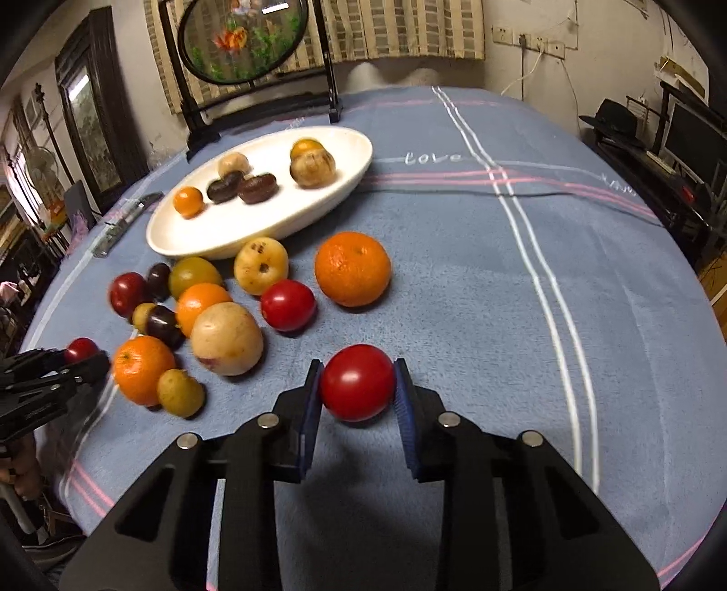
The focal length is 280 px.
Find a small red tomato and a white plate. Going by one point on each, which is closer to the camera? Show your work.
Small red tomato: at (357, 380), depth ≈ 10.0 cm
White plate: at (218, 232), depth ≈ 24.1 cm
Compare the depths: 10.0 < 24.1
Closer: small red tomato
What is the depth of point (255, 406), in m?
0.131
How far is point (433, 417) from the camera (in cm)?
7.9
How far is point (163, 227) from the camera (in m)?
0.247
